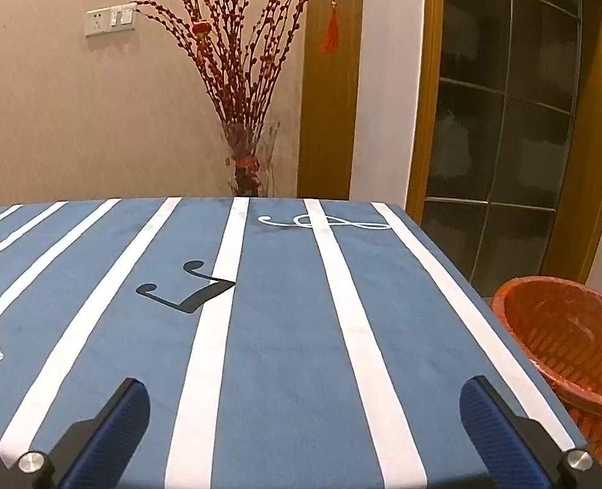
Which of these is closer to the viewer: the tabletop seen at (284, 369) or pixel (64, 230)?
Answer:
The tabletop seen at (284, 369) sits closer.
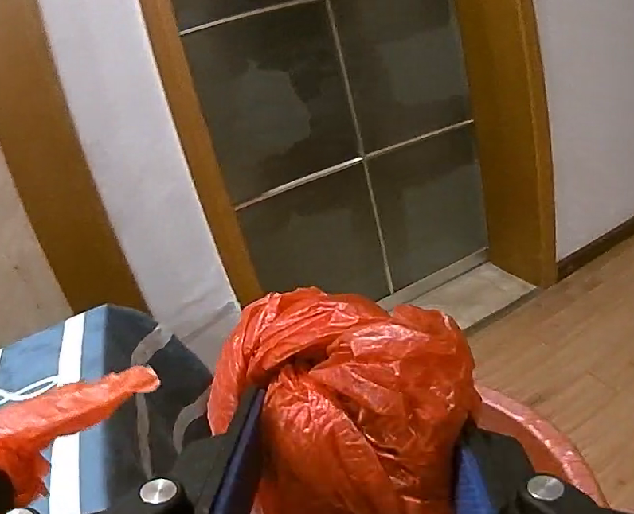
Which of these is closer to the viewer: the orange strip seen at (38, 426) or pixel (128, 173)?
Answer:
The orange strip seen at (38, 426) sits closer.
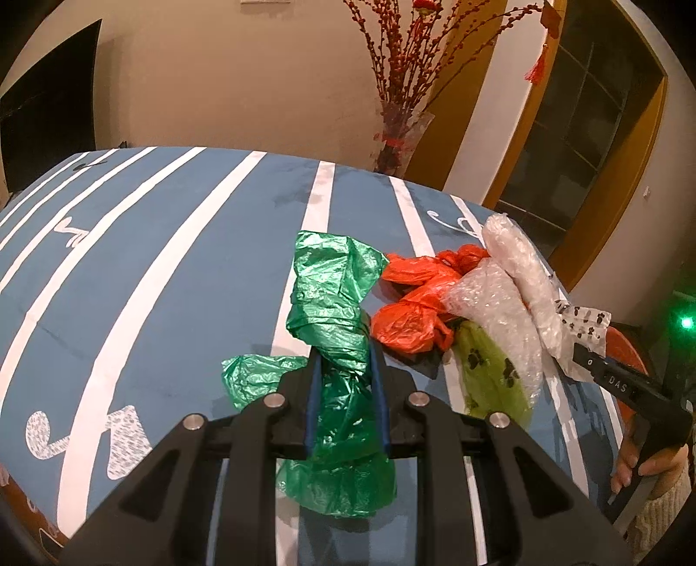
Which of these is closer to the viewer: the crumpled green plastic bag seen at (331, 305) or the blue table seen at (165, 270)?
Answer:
The crumpled green plastic bag sits closer.
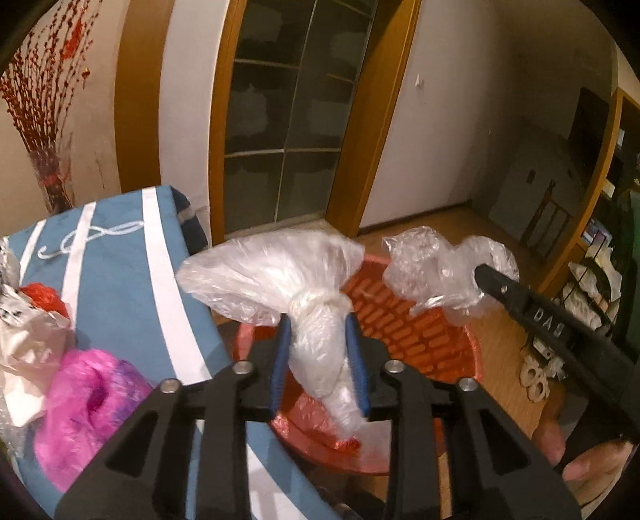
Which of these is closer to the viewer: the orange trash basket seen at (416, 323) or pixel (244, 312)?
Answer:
Pixel (244, 312) sits closer.
